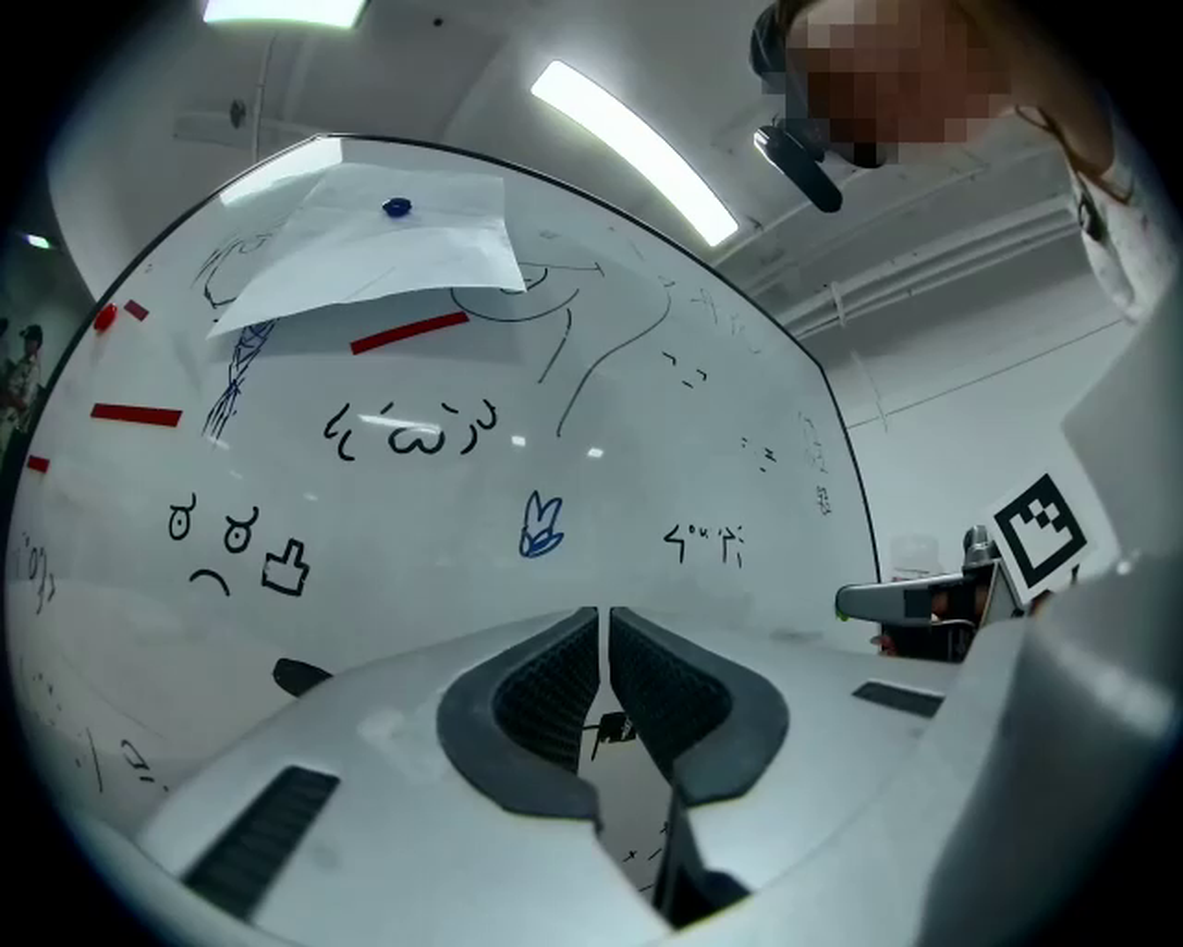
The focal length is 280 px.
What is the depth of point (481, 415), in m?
0.16
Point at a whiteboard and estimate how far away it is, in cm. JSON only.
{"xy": [335, 489], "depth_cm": 10.9}
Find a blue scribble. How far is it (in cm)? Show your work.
Location: (540, 537)
Edges: (538, 556), (547, 503)
Span in pixels = √((547 − 538)² + (556 − 503)²) = 54 px
Real span ≈ 3.0 cm
Depth = focal length × real span / span in pixels = 280 × 3.0 / 54 = 15.6 cm
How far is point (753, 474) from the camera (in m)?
0.27
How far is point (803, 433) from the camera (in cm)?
37.5
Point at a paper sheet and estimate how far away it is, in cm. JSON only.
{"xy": [429, 237], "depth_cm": 17.7}
